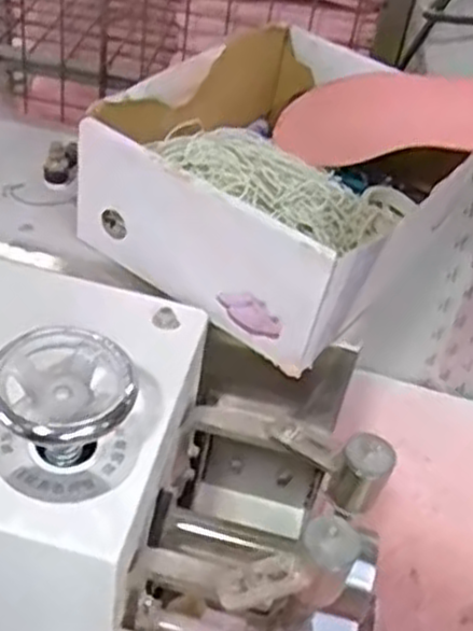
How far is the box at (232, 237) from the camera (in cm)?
53.6
